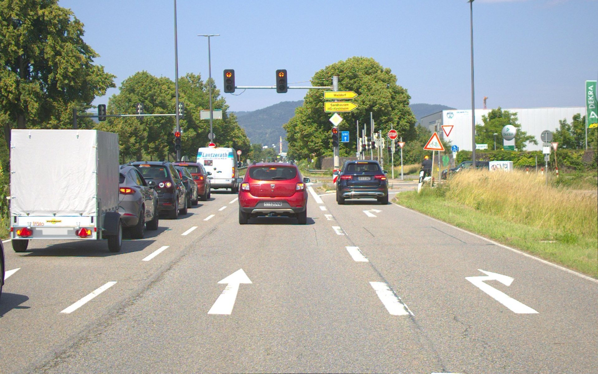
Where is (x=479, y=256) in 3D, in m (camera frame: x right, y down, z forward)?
(2.99, 1.19, 17.45)

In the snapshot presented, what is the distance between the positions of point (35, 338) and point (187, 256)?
8.23 metres

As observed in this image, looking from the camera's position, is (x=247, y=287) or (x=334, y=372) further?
(x=247, y=287)

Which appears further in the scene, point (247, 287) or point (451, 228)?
point (451, 228)

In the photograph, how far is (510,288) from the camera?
513 inches

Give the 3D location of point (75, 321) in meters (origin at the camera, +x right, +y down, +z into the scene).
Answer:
(-2.15, 1.33, 10.35)

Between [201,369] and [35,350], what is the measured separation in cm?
166

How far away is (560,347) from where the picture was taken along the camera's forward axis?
8929 millimetres

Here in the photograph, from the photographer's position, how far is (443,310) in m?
11.1

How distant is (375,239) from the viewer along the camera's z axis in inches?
845

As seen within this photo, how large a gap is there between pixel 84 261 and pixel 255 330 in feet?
24.0

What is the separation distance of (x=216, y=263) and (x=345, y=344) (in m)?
7.59

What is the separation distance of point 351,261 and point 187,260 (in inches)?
102

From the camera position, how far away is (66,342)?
9064 mm

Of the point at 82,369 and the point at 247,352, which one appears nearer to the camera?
the point at 82,369

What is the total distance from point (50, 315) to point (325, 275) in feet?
16.0

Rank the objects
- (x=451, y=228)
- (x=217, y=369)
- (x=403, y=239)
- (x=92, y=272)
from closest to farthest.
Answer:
(x=217, y=369)
(x=92, y=272)
(x=403, y=239)
(x=451, y=228)

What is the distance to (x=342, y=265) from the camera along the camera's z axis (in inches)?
640

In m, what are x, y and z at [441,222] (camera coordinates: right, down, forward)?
(3.66, 0.99, 27.03)

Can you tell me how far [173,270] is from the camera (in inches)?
601

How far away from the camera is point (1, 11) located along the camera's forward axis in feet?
260

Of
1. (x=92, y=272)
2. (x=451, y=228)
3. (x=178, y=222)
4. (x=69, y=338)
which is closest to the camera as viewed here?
(x=69, y=338)

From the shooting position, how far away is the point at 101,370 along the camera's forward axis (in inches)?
314
